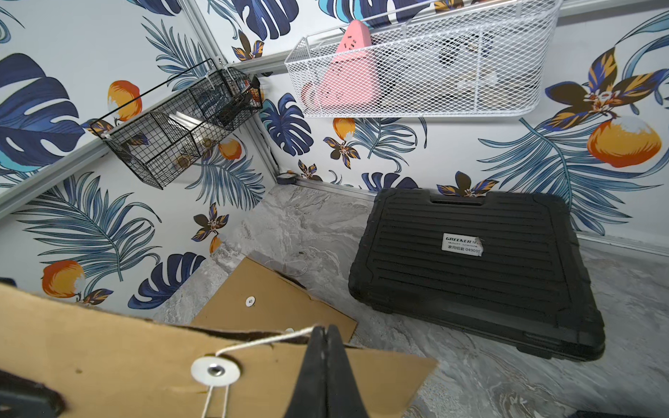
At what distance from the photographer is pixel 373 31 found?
17.71 inches

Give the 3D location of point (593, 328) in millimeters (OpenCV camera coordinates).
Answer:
(345, 149, 337)

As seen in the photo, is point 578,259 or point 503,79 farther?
point 578,259

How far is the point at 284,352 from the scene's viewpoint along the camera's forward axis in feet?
0.41

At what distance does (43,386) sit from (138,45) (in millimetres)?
711

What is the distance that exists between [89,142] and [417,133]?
0.75 metres

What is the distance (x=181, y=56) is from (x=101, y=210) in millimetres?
428

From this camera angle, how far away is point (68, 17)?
0.47 m

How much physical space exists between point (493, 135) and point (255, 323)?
0.63m

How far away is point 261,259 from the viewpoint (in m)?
0.69

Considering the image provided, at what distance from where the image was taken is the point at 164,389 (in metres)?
0.13

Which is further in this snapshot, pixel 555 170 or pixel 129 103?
pixel 129 103

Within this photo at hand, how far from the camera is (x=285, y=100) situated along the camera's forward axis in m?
0.71

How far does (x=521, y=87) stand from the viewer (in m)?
0.31

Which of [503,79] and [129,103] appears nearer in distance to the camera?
[503,79]

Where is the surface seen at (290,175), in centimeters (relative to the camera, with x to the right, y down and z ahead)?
(-17.7, -12.7, 95.4)

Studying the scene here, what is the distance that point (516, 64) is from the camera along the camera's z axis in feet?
1.02
